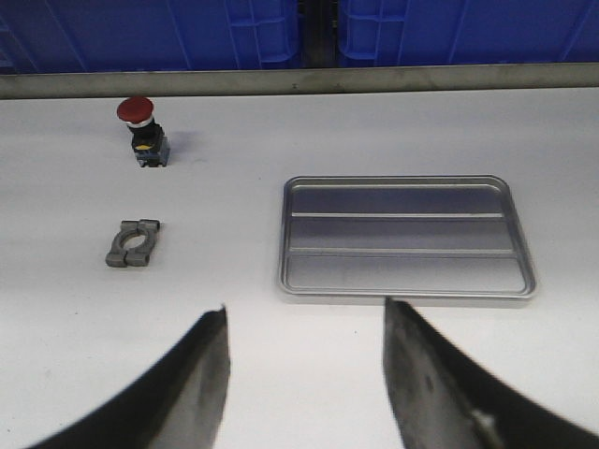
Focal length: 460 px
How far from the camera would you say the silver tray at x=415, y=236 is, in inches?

18.1 in

